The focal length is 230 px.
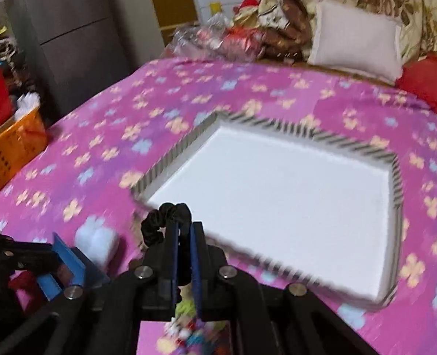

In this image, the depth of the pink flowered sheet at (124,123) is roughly 510 mm.
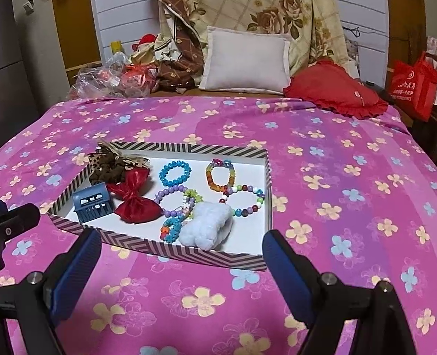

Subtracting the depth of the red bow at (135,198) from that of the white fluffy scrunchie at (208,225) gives -87 mm.
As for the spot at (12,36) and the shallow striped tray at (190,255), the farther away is the spot at (12,36).
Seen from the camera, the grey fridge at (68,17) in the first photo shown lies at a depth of 844 mm.
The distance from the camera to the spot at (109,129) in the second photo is 601 mm.
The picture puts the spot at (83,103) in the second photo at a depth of 814 mm.
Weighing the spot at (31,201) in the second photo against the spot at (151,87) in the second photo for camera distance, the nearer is the spot at (31,201) in the second photo.
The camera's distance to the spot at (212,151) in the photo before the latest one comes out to 379 mm.
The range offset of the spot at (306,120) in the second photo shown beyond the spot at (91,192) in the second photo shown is 285 mm.
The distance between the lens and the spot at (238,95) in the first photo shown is 538 mm.
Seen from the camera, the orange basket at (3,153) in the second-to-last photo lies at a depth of 378 mm.
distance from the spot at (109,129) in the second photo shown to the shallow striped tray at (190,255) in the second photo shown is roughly 508 mm
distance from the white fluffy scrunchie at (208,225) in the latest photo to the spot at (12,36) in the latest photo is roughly 1690 mm
